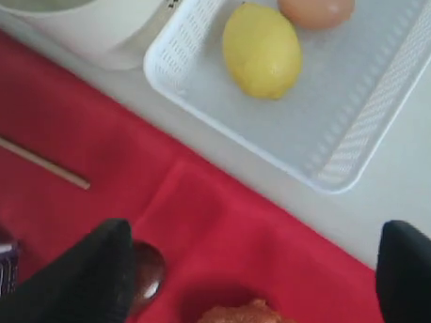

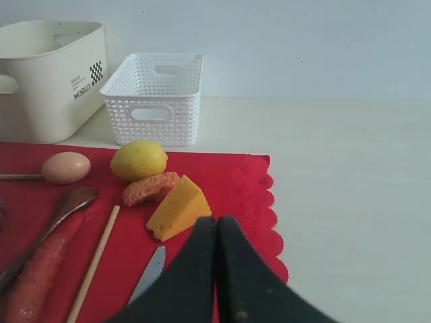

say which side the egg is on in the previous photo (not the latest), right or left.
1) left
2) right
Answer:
2
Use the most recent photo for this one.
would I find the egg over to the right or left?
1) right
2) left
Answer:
2
